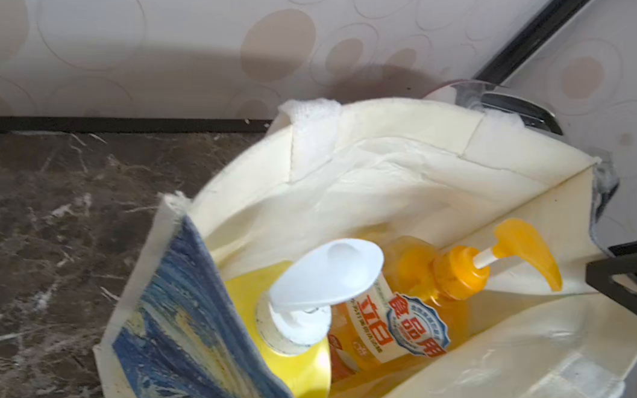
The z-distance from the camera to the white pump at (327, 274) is 15.6 cm.
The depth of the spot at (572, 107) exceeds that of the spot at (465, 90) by 18.7 cm.
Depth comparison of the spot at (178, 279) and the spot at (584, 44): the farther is the spot at (584, 44).
